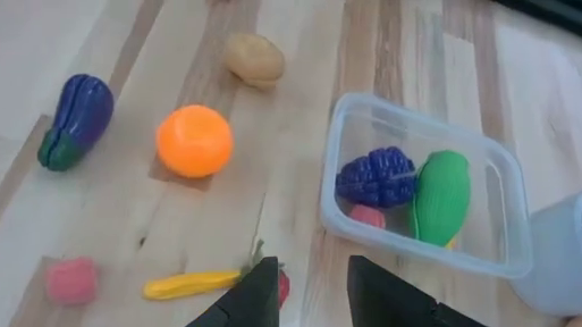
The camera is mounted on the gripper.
[request] In a straight line, how far is the tan potato at column 253, row 57 from the fingertips?
[reply] 0.250 metres
